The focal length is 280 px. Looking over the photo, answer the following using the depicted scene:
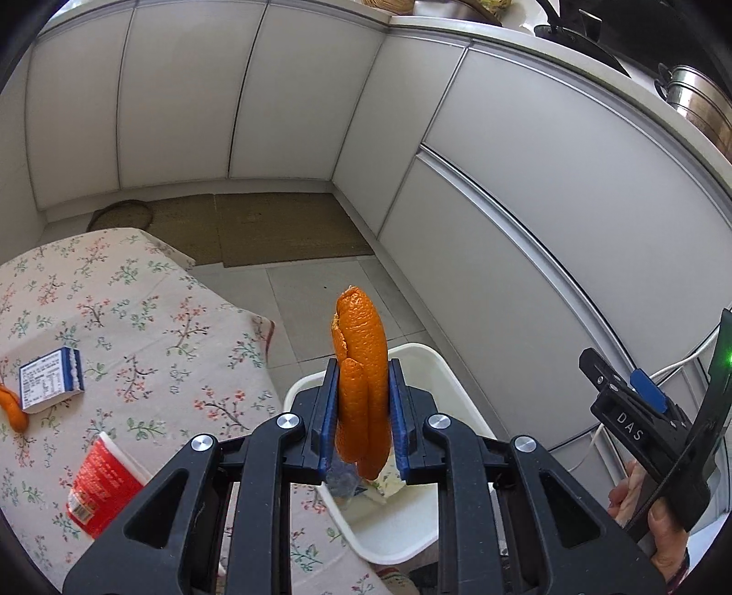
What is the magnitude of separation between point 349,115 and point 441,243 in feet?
1.979

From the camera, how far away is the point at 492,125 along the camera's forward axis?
452 millimetres

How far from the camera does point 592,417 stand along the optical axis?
13.73 inches

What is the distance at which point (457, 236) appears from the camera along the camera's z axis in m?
0.588

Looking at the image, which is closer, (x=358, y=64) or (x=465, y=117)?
(x=465, y=117)

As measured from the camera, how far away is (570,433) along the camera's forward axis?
38.6cm

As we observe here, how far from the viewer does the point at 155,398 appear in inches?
8.28

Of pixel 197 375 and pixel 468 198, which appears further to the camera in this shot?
pixel 468 198

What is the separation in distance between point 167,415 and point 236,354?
0.345ft

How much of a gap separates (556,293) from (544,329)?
71mm

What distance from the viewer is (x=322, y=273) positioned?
79.6cm

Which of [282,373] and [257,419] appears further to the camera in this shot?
[282,373]

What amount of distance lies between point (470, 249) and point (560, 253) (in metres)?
0.203

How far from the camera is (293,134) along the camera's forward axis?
2.676 ft

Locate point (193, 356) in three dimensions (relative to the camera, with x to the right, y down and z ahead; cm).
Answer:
(-18.5, 6.1, 25.8)

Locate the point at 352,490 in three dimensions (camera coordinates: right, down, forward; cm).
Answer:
(-2.4, 32.8, 40.5)

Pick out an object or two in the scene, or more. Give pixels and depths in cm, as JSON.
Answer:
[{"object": "orange peel", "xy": [361, 361], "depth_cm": 10.6}]

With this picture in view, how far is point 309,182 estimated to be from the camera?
3.343 ft
